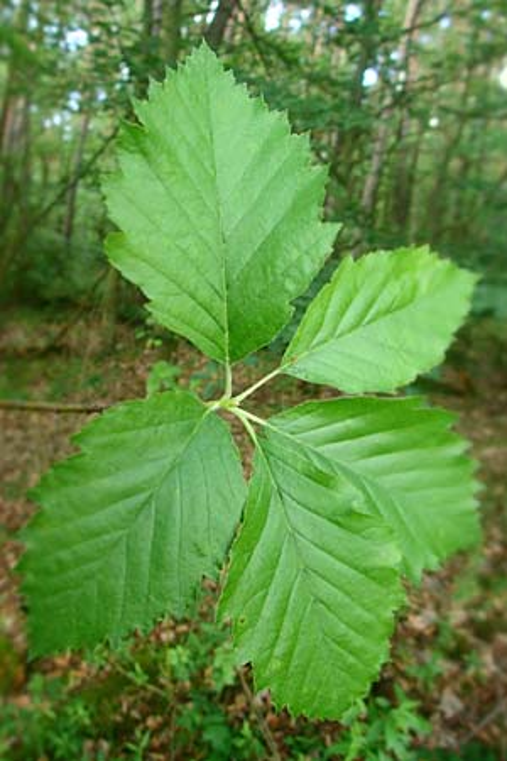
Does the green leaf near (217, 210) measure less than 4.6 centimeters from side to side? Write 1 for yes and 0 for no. 0
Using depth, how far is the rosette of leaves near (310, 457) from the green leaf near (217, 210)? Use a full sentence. The distance of the rosette of leaves near (310, 457) from the green leaf near (217, 210) is about 7.3 centimeters.
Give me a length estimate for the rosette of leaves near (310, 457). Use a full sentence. The true length of the rosette of leaves near (310, 457), not its pixel size, is 17.8 centimeters.
